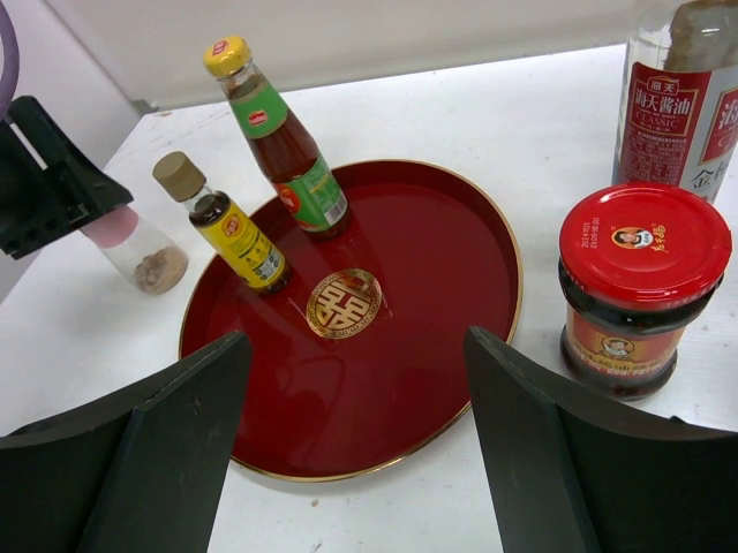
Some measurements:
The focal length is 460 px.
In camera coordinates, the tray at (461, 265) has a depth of 37.8 centimetres.
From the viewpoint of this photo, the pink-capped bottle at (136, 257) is 45.4 centimetres away.
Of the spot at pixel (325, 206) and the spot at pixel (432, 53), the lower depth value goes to the spot at pixel (325, 206).
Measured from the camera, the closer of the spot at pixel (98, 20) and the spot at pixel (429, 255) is the spot at pixel (429, 255).
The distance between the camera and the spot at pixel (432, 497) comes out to 29.0 centimetres.
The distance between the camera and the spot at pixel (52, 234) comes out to 35.2 centimetres.
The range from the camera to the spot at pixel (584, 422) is 7.1 centimetres.
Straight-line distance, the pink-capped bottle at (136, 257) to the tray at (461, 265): 32.1 centimetres.
